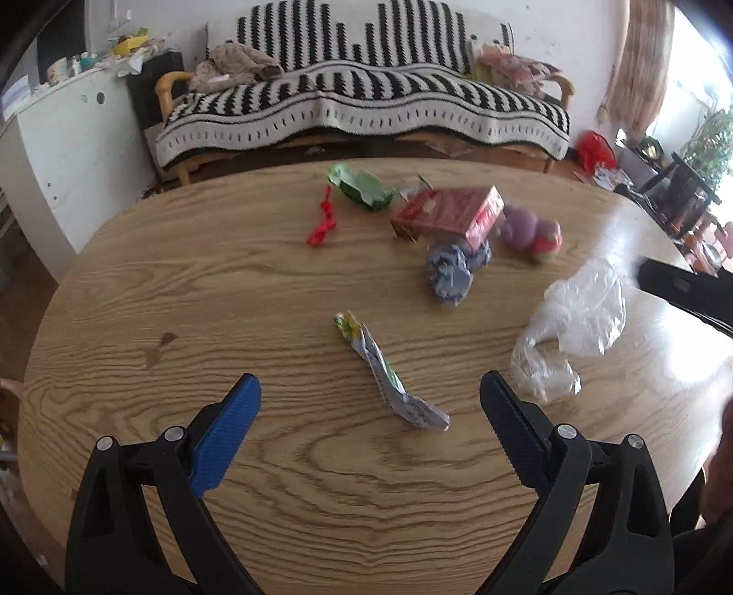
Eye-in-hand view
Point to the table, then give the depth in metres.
column 229, row 283, 0.236 m

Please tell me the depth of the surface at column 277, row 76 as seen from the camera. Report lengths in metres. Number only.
0.785

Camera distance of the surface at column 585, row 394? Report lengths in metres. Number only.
0.171

